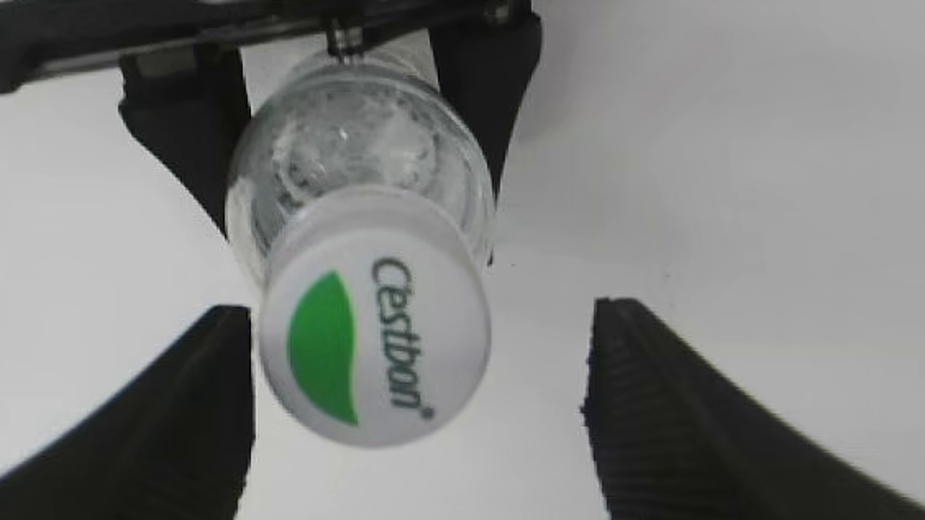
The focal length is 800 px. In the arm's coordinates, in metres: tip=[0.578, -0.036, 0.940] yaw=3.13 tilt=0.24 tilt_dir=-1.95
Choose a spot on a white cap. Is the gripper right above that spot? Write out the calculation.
White cap: at (373, 335)
Going straight down, the gripper lands at: (426, 363)
Offset right in the image ~ -0.008 m
Offset up in the image ~ 0.010 m
Image right, in the arm's axes = (cos(yaw), sin(yaw)) = (cos(3.13), sin(3.13)) = (-1.000, 0.012)
Image up, in the arm's axes = (-sin(yaw), cos(yaw)) = (-0.012, -1.000)
Move = offset right * image right + offset up * image up = -0.008 * (-1.000, 0.012) + 0.010 * (-0.012, -1.000) = (0.008, -0.010) m
Target = tip + move = (0.578, -0.036) + (0.008, -0.010) = (0.586, -0.046) m
Distance to move = sqrt(0.008**2 + (-0.010)**2) = 0.013 m
Lined up (within 0.02 m)? 0.013 < 0.02, so yes
